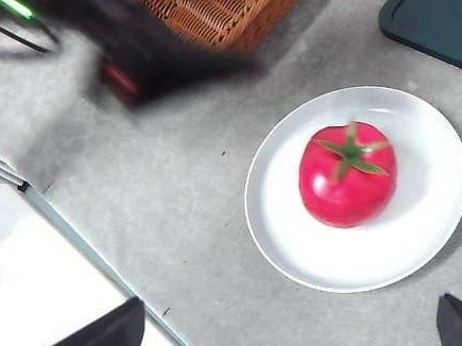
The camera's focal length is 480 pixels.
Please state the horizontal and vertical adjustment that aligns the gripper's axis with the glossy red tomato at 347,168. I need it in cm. right: 4, down: 4
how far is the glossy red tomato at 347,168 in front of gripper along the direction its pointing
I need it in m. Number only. 0.23
